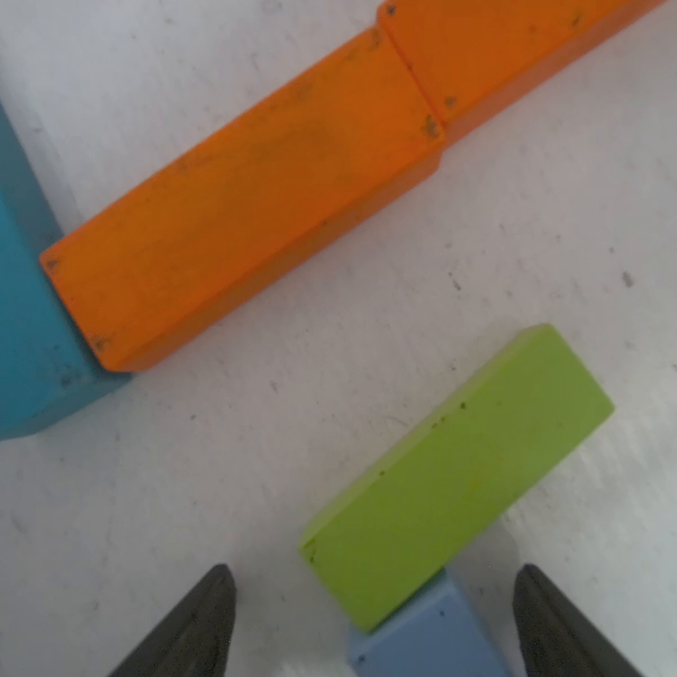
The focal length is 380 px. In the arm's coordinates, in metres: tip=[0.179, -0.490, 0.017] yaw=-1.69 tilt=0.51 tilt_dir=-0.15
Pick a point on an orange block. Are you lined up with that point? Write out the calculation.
Orange block: pixel (322, 153)
Where the gripper would land: (355, 575)
Error right in the picture ~ -0.007 m
Error up in the picture ~ 0.092 m
Picture right, in the arm's axes = (cos(yaw), sin(yaw)) = (cos(-1.69), sin(-1.69)) = (-0.119, -0.993)
Picture up, in the arm's axes = (-sin(yaw), cos(yaw)) = (0.993, -0.119)
Move = error right * picture right + error up * picture up = -0.007 * (-0.119, -0.993) + 0.092 * (0.993, -0.119) = (0.092, -0.004) m
Goal = tip + move = (0.179, -0.490) + (0.092, -0.004) = (0.271, -0.494) m
Distance to move = sqrt(0.092**2 + (-0.004)**2) = 0.092 m
Lined up (within 0.02 m)? 0.092 >= 0.02, so no
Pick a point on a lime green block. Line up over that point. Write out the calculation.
Lime green block: pixel (518, 417)
Where the gripper would land: (355, 575)
Error right in the picture ~ 0.036 m
Error up in the picture ~ 0.039 m
Picture right, in the arm's axes = (cos(yaw), sin(yaw)) = (cos(-1.69), sin(-1.69)) = (-0.119, -0.993)
Picture up, in the arm's axes = (-sin(yaw), cos(yaw)) = (0.993, -0.119)
Move = error right * picture right + error up * picture up = 0.036 * (-0.119, -0.993) + 0.039 * (0.993, -0.119) = (0.034, -0.040) m
Goal = tip + move = (0.179, -0.490) + (0.034, -0.040) = (0.213, -0.530) m
Distance to move = sqrt(0.034**2 + (-0.040)**2) = 0.052 m
Lined up already (within 0.02 m)? 0.052 >= 0.02, so no
